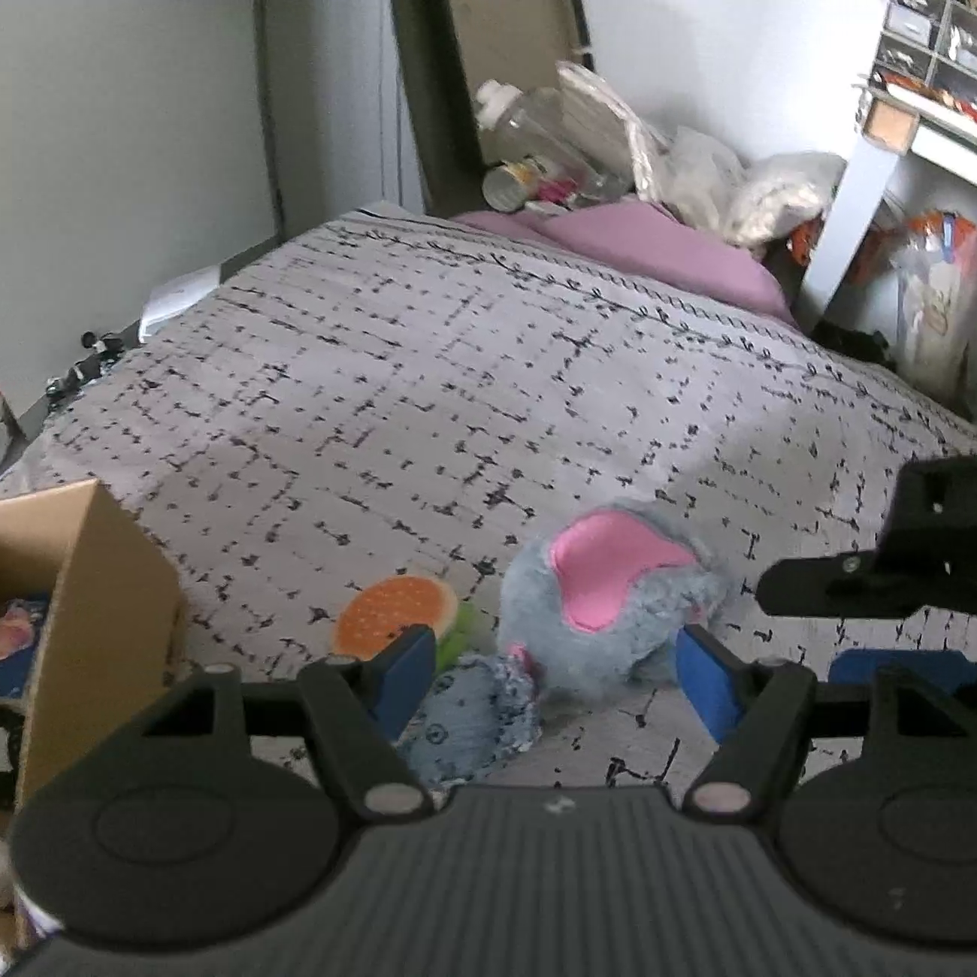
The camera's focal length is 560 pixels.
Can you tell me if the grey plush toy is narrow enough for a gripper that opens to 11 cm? Yes.
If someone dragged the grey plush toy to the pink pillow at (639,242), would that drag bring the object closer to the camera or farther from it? Farther.
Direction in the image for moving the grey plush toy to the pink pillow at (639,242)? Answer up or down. Up.
